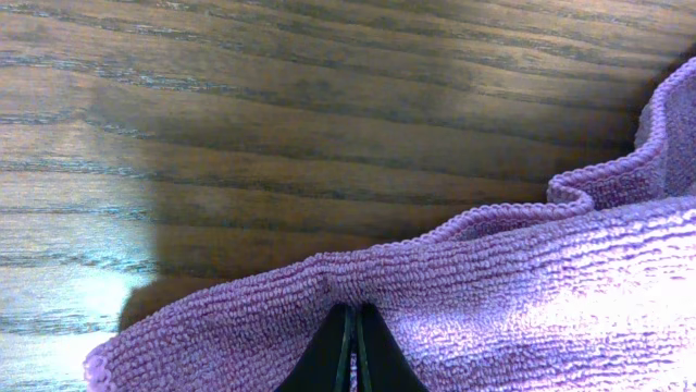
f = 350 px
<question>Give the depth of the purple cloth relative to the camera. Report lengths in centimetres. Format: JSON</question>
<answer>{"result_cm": 9.4}</answer>
